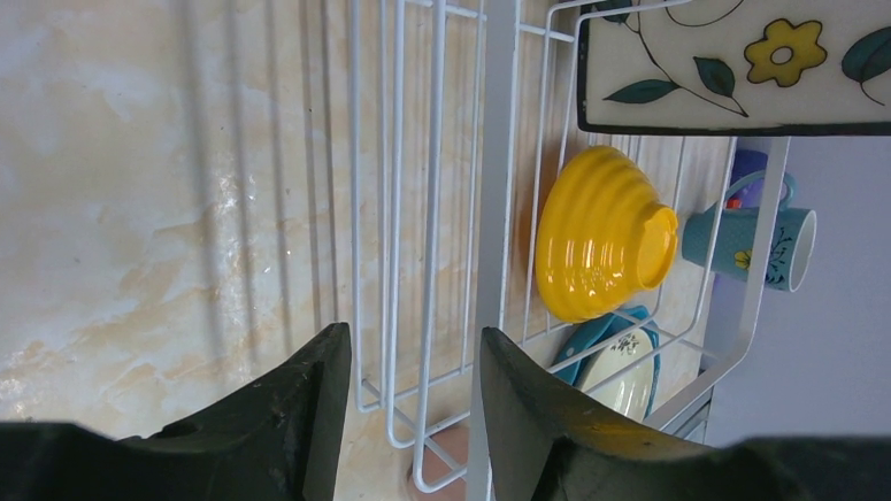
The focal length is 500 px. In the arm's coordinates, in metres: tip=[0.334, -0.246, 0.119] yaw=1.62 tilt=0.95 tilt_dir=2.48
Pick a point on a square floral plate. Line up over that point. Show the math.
Square floral plate: pixel (746, 68)
Spot straight below the gripper: (261, 285)
Error right in the image ≈ 0.221 m
Error up in the image ≈ 0.104 m
Image right, in the arm's axes = (cos(yaw), sin(yaw)) = (cos(1.62), sin(1.62)) = (-0.049, 0.999)
Image up, in the arm's axes = (-sin(yaw), cos(yaw)) = (-0.999, -0.049)
Move = error right × image right + error up × image up = 0.221 × (-0.049, 0.999) + 0.104 × (-0.999, -0.049) = (-0.115, 0.216) m
New position = tip + move = (0.334, -0.246) + (-0.115, 0.216) = (0.219, -0.030) m
Length of the move = √((-0.115)² + 0.216²) = 0.245 m
Lined up before moving (within 0.02 m)? 0.245 ≥ 0.02, so no
